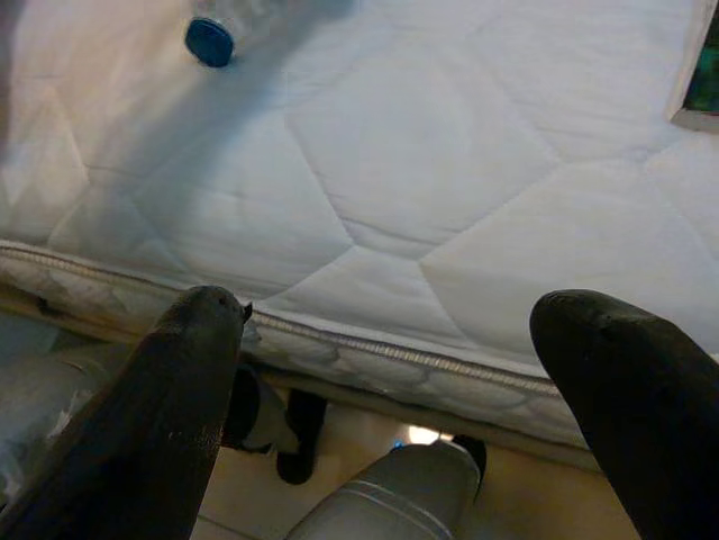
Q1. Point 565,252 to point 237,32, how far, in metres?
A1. approximately 0.242 m

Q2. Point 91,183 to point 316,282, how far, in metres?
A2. approximately 0.173 m

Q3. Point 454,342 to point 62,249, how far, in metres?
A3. approximately 0.295 m

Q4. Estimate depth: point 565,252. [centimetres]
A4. approximately 21.9 cm

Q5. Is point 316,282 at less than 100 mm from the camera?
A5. no

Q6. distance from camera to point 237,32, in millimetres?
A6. approximately 297 mm

